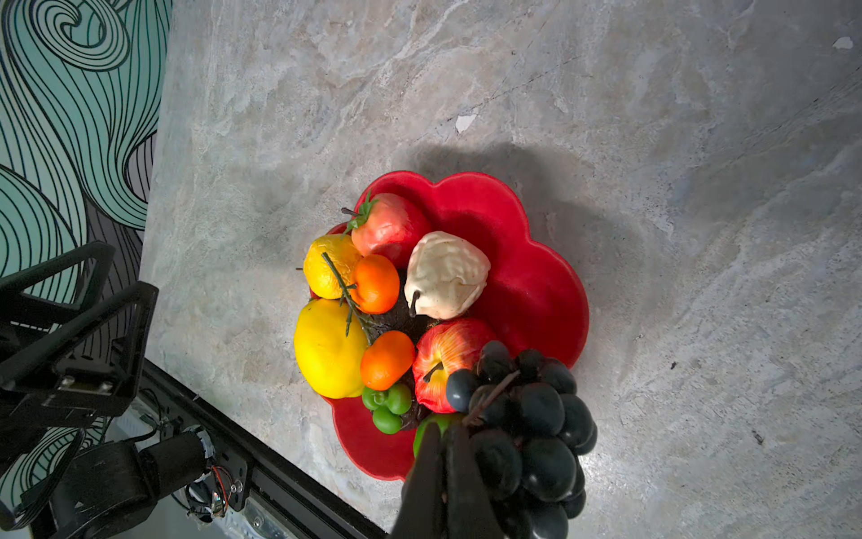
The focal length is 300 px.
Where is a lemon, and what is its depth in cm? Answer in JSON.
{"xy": [330, 352], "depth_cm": 25.1}
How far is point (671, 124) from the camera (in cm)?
22.2
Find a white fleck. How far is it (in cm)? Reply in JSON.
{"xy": [465, 120], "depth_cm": 28.7}
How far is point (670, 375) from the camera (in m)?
0.219
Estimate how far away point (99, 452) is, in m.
0.336
